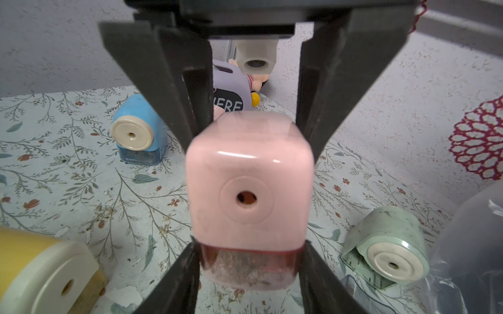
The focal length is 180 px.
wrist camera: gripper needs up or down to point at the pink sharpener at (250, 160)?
up

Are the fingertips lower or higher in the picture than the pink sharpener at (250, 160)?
lower

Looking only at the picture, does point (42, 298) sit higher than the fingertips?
no

